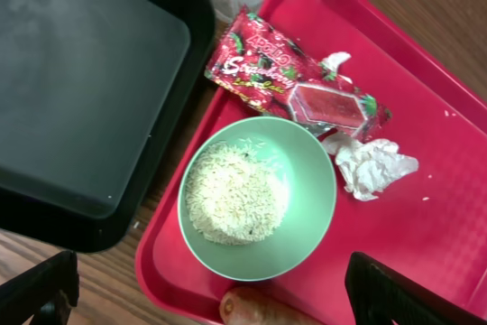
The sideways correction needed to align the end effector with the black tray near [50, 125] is 11.6 cm left.
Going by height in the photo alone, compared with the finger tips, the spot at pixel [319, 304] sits lower.
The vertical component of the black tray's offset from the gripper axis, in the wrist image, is 0.6 cm up.
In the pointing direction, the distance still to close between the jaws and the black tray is 12.6 cm.
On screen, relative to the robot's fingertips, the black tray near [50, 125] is higher.
